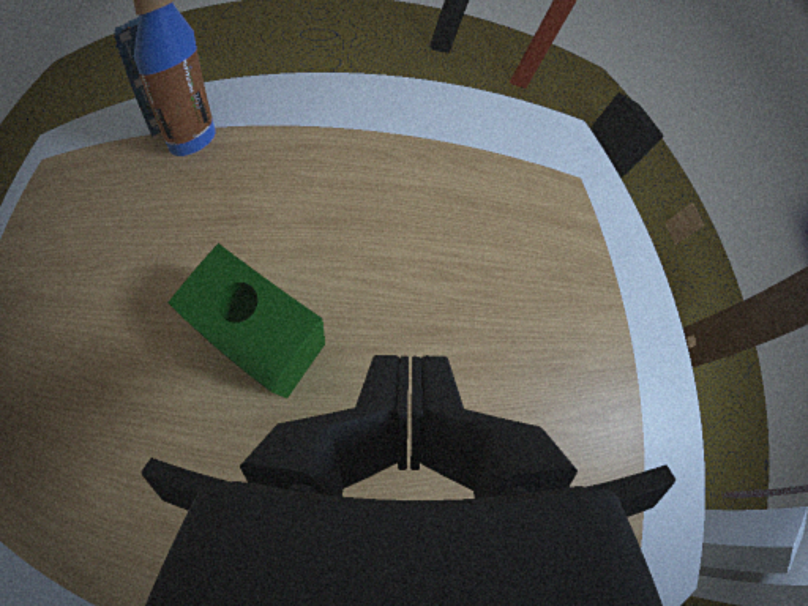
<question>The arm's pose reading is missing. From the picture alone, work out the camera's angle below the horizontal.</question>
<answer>66 degrees</answer>
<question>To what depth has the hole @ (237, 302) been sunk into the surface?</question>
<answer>0.7 inches</answer>
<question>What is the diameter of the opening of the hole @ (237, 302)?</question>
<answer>0.8 inches</answer>
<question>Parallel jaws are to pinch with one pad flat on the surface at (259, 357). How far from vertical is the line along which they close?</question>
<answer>0 degrees</answer>
